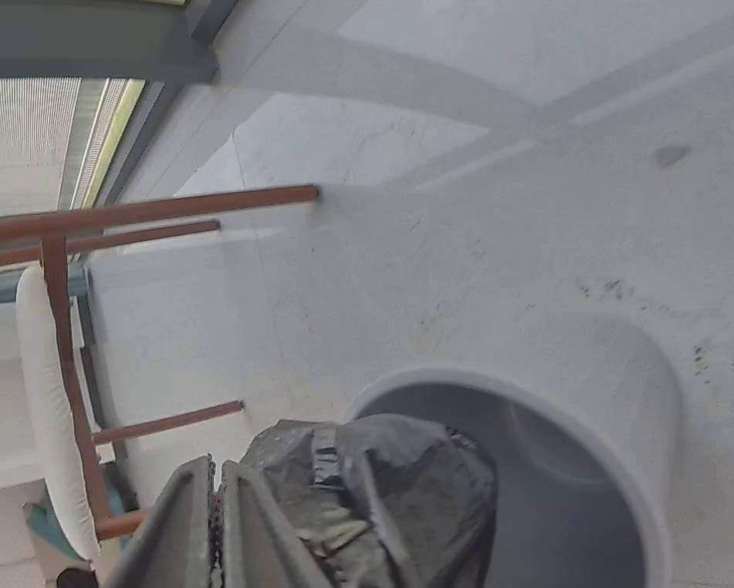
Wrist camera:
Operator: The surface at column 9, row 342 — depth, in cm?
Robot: around 191 cm
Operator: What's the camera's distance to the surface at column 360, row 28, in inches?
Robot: around 19 in
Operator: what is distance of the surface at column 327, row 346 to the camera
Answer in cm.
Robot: around 64 cm
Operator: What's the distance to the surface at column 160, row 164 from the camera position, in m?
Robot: around 1.00 m
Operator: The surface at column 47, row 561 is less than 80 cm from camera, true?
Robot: no
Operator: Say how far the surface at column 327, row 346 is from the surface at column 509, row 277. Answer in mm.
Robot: around 313 mm
